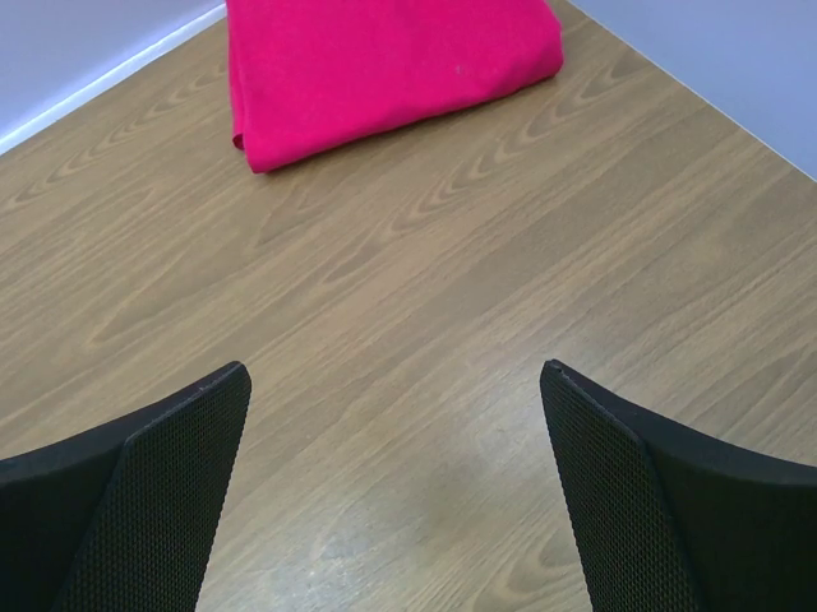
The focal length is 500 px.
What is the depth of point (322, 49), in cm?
38.7
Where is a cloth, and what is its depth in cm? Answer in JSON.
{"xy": [327, 73], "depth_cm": 37.6}
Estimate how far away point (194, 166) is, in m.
0.398
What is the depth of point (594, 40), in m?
0.375
